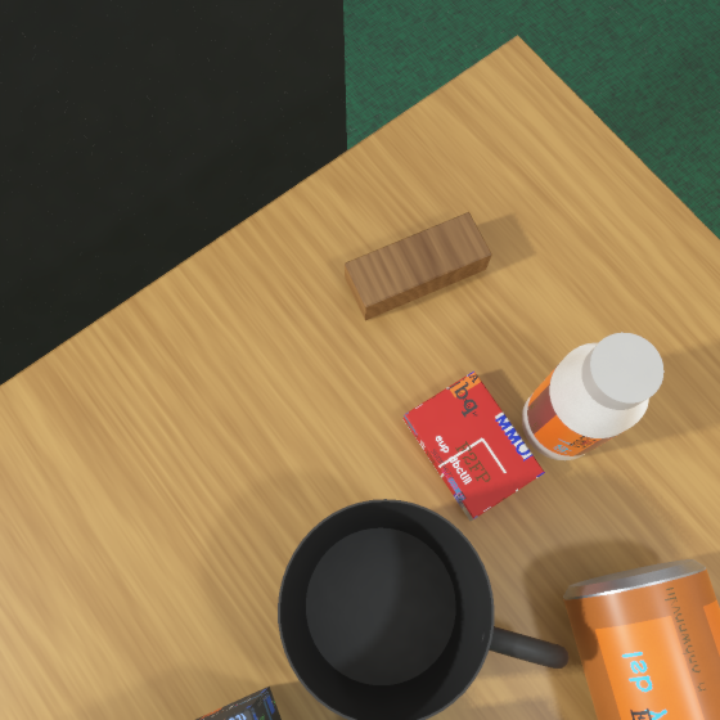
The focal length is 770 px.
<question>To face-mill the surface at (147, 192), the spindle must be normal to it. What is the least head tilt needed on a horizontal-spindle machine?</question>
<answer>0 deg</answer>
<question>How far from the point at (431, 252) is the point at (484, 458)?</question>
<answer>11 cm</answer>
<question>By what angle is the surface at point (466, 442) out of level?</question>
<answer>0 deg</answer>
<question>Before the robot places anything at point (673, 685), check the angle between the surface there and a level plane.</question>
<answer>13 deg</answer>
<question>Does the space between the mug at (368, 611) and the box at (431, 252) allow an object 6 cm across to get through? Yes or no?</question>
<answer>yes</answer>
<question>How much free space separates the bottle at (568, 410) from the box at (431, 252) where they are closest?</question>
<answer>7 cm</answer>
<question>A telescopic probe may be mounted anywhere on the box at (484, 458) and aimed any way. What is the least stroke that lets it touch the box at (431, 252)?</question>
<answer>5 cm</answer>
